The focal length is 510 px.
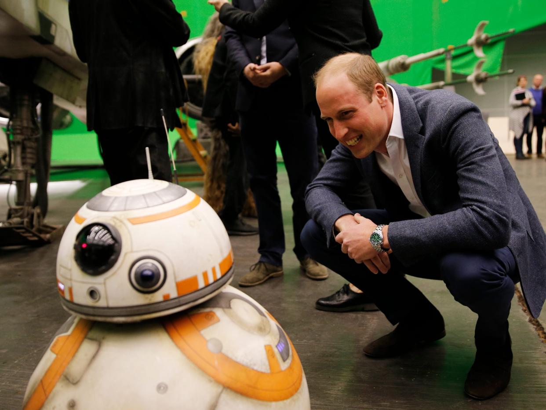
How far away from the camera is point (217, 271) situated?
1.07 meters

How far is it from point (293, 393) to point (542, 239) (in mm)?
872

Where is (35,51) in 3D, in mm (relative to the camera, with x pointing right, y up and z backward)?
(-1426, 922, -3037)

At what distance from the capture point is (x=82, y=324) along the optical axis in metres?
1.08

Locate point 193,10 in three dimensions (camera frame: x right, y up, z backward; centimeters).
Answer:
(-109, 265, -691)

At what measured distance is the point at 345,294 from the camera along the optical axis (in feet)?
6.85

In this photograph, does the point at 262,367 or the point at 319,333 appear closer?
the point at 262,367

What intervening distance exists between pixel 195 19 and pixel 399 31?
9.22 ft

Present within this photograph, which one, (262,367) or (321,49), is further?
(321,49)

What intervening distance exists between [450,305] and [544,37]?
1227 cm

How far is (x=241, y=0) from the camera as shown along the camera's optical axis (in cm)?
242

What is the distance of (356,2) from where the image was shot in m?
2.07

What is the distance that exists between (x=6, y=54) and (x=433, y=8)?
19.5 feet

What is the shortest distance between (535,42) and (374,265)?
12914 millimetres

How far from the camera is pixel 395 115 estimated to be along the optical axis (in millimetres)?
1399

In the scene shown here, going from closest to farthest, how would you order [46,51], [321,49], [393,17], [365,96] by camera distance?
[365,96] < [321,49] < [46,51] < [393,17]

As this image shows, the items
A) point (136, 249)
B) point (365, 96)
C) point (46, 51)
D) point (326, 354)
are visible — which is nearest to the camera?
point (136, 249)

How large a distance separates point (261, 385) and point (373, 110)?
29.6 inches

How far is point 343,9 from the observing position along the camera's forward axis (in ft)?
6.68

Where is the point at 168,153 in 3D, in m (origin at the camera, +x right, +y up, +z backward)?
(-0.43, 0.21, -2.08)

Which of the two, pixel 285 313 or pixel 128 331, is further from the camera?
pixel 285 313

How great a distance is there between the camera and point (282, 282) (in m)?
2.44

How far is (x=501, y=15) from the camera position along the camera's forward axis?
7.30m
